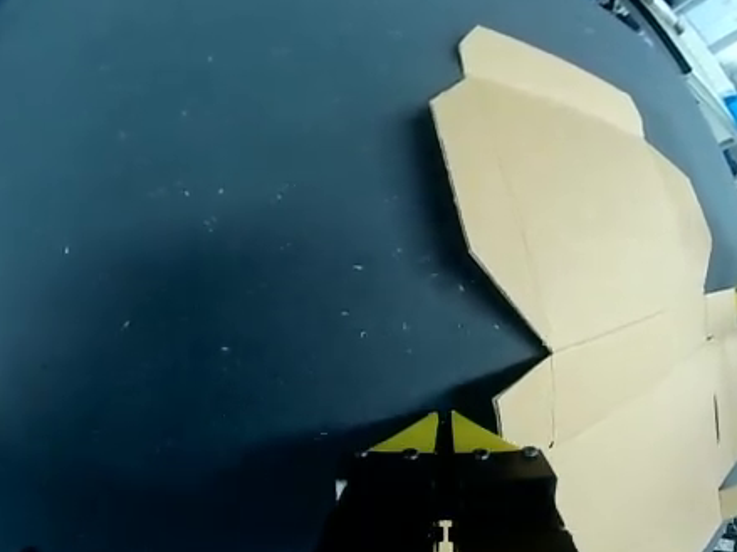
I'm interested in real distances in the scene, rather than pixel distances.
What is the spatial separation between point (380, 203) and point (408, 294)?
33mm

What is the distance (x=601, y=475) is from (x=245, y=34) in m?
0.262

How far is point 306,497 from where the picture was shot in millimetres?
89

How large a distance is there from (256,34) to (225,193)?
0.279 feet

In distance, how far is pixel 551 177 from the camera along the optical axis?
0.152 m

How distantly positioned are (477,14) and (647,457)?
29.9 centimetres

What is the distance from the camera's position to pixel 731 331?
186 mm

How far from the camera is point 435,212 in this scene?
0.128m

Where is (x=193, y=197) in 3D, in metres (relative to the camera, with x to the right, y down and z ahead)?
(-0.058, -0.026, 0.104)

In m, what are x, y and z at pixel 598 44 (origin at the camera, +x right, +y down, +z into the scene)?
(0.221, -0.252, 0.251)

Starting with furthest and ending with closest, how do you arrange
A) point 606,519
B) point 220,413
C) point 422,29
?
point 422,29, point 606,519, point 220,413

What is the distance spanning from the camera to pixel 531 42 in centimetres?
19.6

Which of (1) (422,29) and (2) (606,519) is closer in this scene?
(2) (606,519)

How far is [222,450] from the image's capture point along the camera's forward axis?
8.7cm

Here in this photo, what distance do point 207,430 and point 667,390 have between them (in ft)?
0.762

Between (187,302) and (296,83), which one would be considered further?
(296,83)

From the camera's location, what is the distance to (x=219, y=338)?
3.77 inches

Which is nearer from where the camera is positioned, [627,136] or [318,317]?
[318,317]

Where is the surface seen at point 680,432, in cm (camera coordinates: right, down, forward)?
(19.4, 10.1, 14.3)

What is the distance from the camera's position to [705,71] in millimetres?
771

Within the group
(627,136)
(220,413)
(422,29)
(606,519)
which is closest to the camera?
(220,413)

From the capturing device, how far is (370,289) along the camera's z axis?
4.44 inches

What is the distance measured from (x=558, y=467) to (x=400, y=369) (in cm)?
8.0
